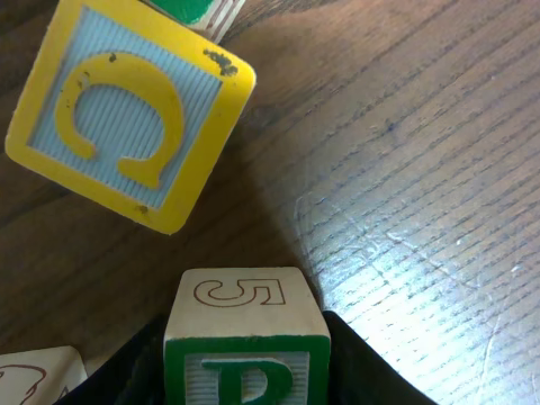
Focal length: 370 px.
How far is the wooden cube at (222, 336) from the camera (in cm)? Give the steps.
Physical size ≈ 3.0 cm
Opposite edges: (165, 336), (329, 336)
Size in pixels = 329 - 165 = 164 px
Depth = focal length × physical size / size in pixels = 370 × 3.0 / 164 = 6.8 cm
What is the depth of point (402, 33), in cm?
8.1
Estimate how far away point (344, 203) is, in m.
0.089
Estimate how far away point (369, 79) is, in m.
0.083
